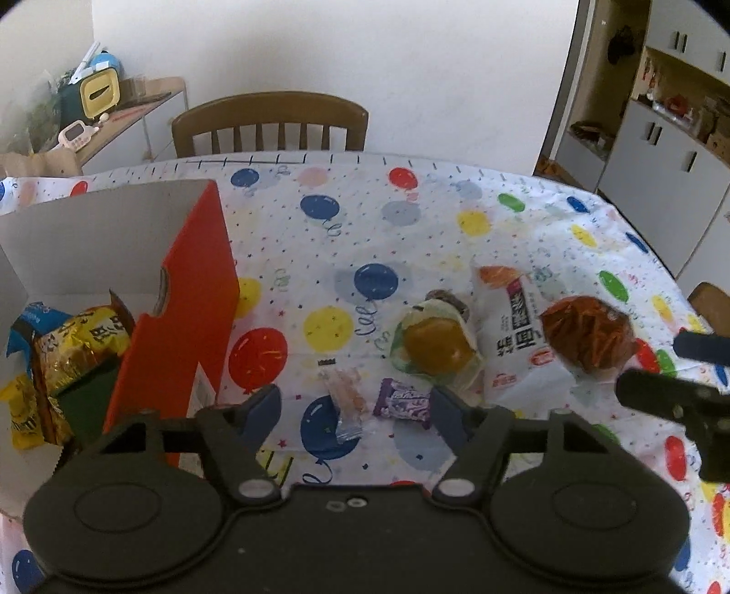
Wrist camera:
Work out how far the red box at 183,311 is from the surface at 619,115.
[A] 307 centimetres
[B] 151 centimetres
A
For my depth test, please say which of the white packet at 515,325 and the balloon-print tablecloth at 410,220 is the farther object.
[A] the balloon-print tablecloth
[B] the white packet
A
Please report the distance between the lens and the wooden chair at 272,117.
[A] 33 centimetres
[B] 65 centimetres
B
So how far away from us is the red box at 183,311 in this picture?
[A] 10 centimetres
[B] 16 centimetres
[C] 24 centimetres
B
Say the depth of the wrapped yellow bun at 436,342.
[A] 13 centimetres
[B] 8 centimetres
[C] 22 centimetres
C
From the camera's point of view, which is nearer: the side shelf at 123,115 or the red-orange packet at 588,337?
[A] the red-orange packet
[B] the side shelf
A
